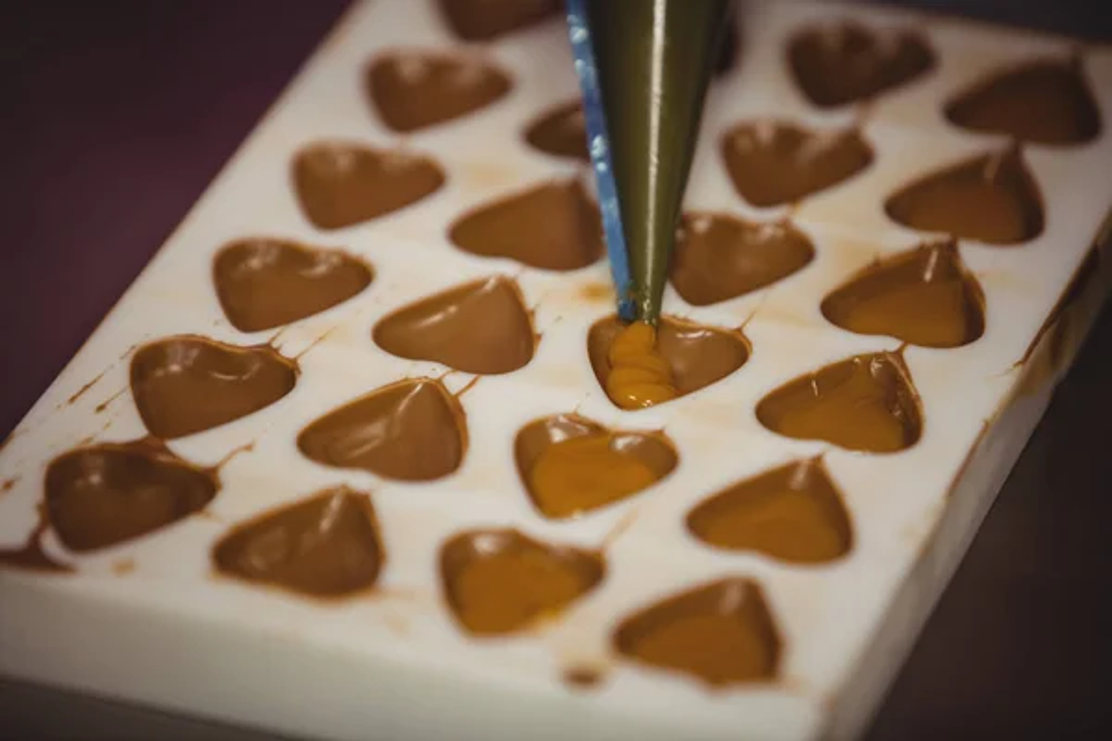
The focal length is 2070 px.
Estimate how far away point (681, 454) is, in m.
0.38
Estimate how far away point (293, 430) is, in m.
0.39
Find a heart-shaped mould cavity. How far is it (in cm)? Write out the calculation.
Location: (308, 545)
Opposite edges: (212, 556), (379, 538)
Size in pixels = √((379 - 212)² + (556 - 538)²) = 168 px
True size ≈ 3.0 cm
Distance from the camera = focal length · true size / size in pixels = 2070 · 3.0 / 168 = 37.0 cm
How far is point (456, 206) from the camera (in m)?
0.44
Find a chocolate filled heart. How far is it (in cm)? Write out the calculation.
Location: (204, 382)
Opposite edges: (132, 391), (295, 373)
Size in pixels = √((295 - 132)² + (391 - 373)²) = 164 px
True size ≈ 3.2 cm
Distance from the camera = focal length · true size / size in pixels = 2070 · 3.2 / 164 = 40.4 cm
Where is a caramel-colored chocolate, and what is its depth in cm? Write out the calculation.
Location: (707, 634)
Opposite edges: (614, 634), (777, 634)
Size in pixels = 777 - 614 = 163 px
True size ≈ 2.8 cm
Distance from the camera = focal length · true size / size in pixels = 2070 · 2.8 / 163 = 35.6 cm
